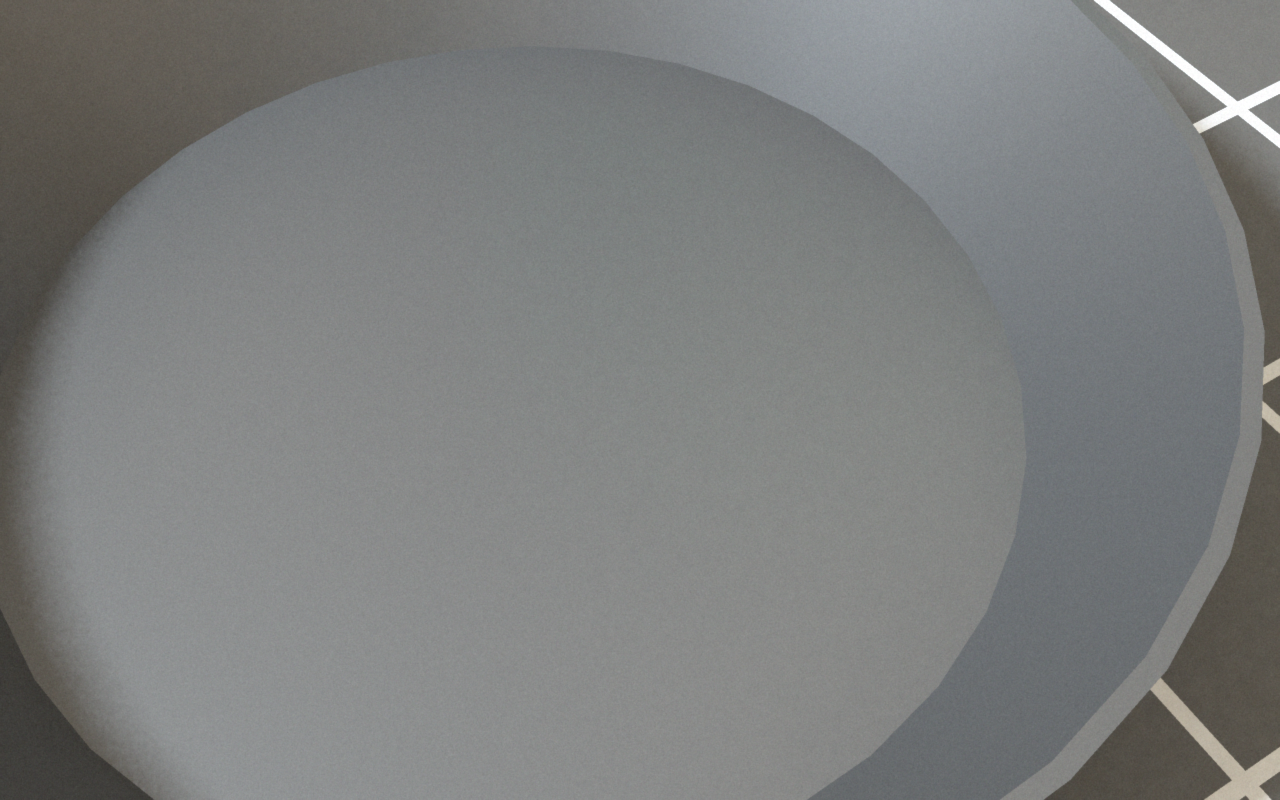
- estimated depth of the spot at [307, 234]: 290mm
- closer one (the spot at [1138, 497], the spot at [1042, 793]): the spot at [1042, 793]
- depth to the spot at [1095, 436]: 243mm
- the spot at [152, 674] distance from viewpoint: 234mm
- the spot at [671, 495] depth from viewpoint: 254mm
